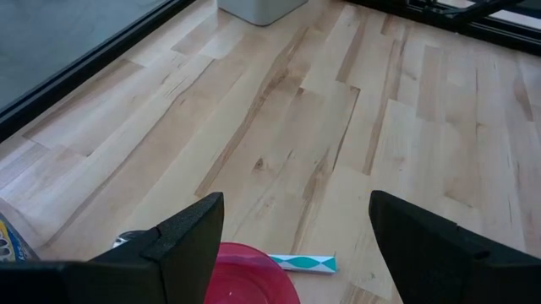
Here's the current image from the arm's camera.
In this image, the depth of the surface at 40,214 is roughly two hundred sixty-seven millimetres.
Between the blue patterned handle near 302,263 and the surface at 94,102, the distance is three hundred thirty-two millimetres.
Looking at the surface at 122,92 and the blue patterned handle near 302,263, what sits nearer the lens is the blue patterned handle near 302,263.
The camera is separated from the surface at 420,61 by four hundred eighty-nine millimetres.
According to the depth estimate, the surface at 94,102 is three hundred sixty millimetres from the camera.
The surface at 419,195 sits three hundred twenty-one millimetres from the camera.
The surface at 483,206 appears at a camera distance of three hundred nineteen millimetres.
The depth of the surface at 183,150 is three hundred twenty-eight millimetres.
